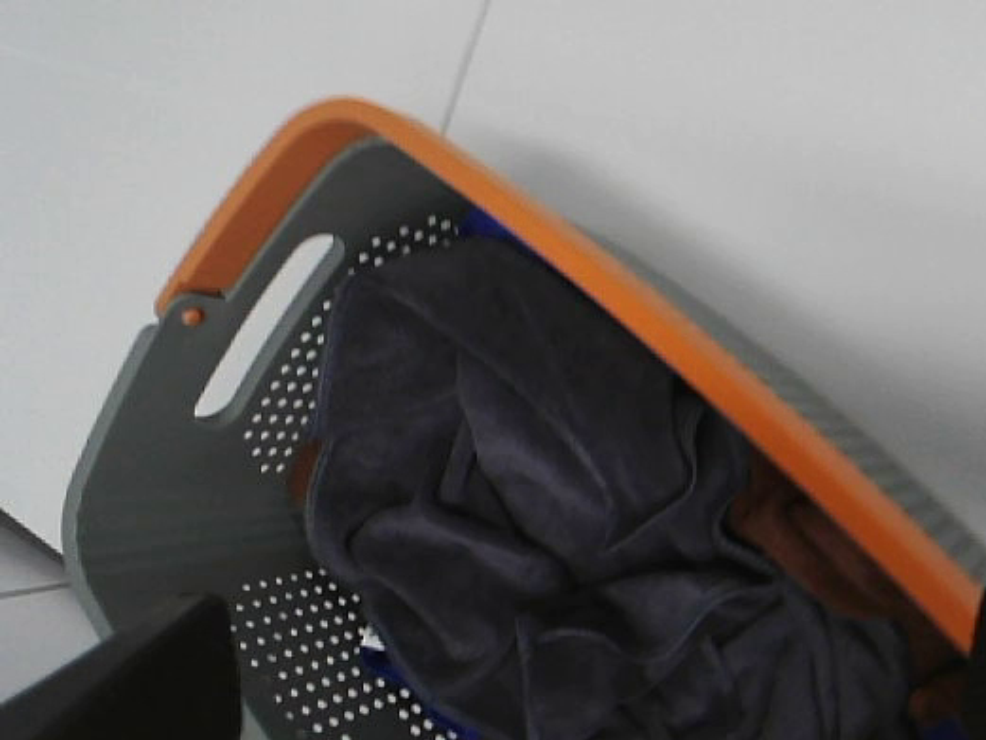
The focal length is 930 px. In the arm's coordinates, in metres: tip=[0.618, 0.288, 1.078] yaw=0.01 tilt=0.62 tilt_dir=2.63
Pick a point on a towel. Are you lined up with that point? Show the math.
Towel: pixel (568, 570)
Spot straight below the gripper: (896, 501)
Offset right in the image ≈ -0.183 m
Offset up in the image ≈ -0.068 m
Image right, in the arm's axes = (cos(yaw), sin(yaw)) = (cos(0.01), sin(0.01)) = (1.000, 0.010)
Image up, in the arm's axes = (-sin(yaw), cos(yaw)) = (-0.010, 1.000)
Move = offset right × image right + offset up × image up = -0.183 × (1.000, 0.010) + (-0.068) × (-0.010, 1.000) = (-0.182, -0.070) m
Goal = tip + move = (0.618, 0.288) + (-0.182, -0.070) = (0.436, 0.218) m
Distance to move = √((-0.182)² + (-0.070)²) = 0.195 m
Lined up (within 0.02 m)? 0.195 ≥ 0.02, so no
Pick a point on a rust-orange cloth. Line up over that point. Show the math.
Rust-orange cloth: pixel (812, 542)
Spot straight below the gripper: (896, 501)
Offset right in the image ≈ -0.047 m
Offset up in the image ≈ -0.031 m
Image right, in the arm's axes = (cos(yaw), sin(yaw)) = (cos(0.01), sin(0.01)) = (1.000, 0.010)
Image up, in the arm's axes = (-sin(yaw), cos(yaw)) = (-0.010, 1.000)
Move = offset right × image right + offset up × image up = -0.047 × (1.000, 0.010) + (-0.031) × (-0.010, 1.000) = (-0.047, -0.031) m
Goal = tip + move = (0.618, 0.288) + (-0.047, -0.031) = (0.571, 0.257) m
Distance to move = √((-0.047)² + (-0.031)²) = 0.056 m
Already lined up (within 0.02 m)? 0.056 ≥ 0.02, so no
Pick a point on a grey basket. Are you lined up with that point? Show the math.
Grey basket: pixel (154, 510)
Spot straight below the gripper: (896, 501)
Offset right in the image ≈ -0.338 m
Offset up in the image ≈ -0.039 m
Image right, in the arm's axes = (cos(yaw), sin(yaw)) = (cos(0.01), sin(0.01)) = (1.000, 0.010)
Image up, in the arm's axes = (-sin(yaw), cos(yaw)) = (-0.010, 1.000)
Move = offset right × image right + offset up × image up = -0.338 × (1.000, 0.010) + (-0.039) × (-0.010, 1.000) = (-0.338, -0.042) m
Goal = tip + move = (0.618, 0.288) + (-0.338, -0.042) = (0.280, 0.246) m
Distance to move = √((-0.338)² + (-0.042)²) = 0.341 m
Lined up (within 0.02 m)? 0.341 ≥ 0.02, so no
